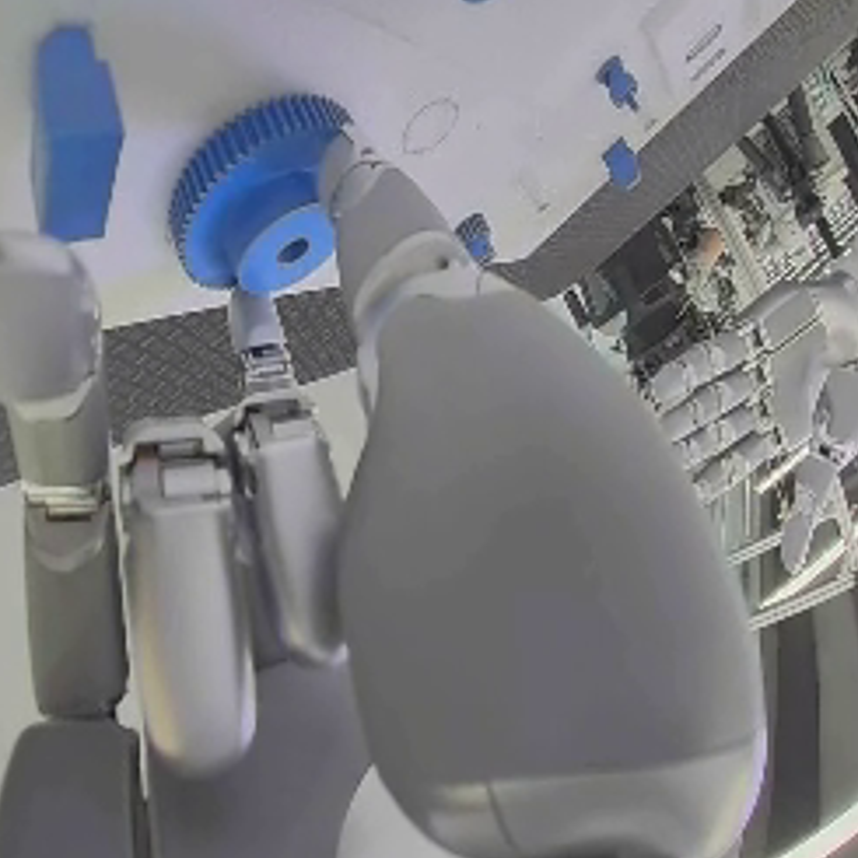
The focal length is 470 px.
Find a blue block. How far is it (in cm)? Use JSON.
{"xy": [82, 124], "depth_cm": 5.7}
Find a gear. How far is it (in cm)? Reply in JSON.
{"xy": [264, 197], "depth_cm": 11.7}
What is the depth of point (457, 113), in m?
0.16
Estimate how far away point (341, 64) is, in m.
0.11
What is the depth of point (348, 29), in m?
0.10
